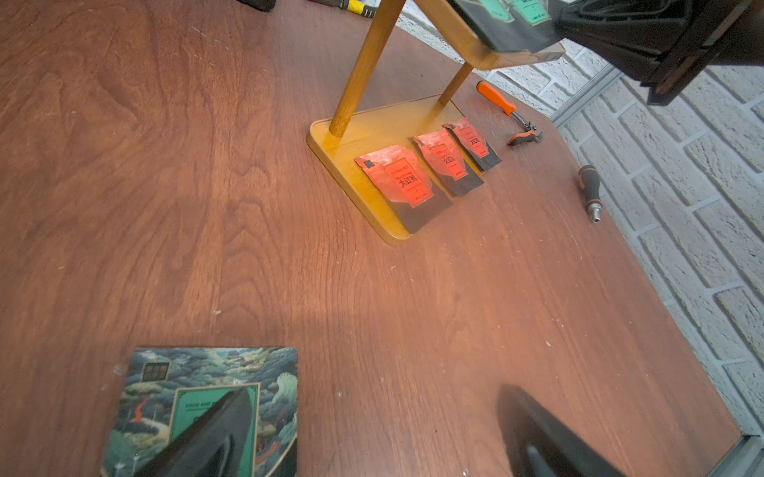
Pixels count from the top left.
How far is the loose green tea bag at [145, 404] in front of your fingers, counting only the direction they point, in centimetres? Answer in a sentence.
The approach-axis offset between the TCP and the loose green tea bag at [145, 404] is 1.7cm.

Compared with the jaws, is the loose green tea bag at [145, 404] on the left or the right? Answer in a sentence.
To grasp the loose green tea bag at [145, 404], the jaws have to slide left.

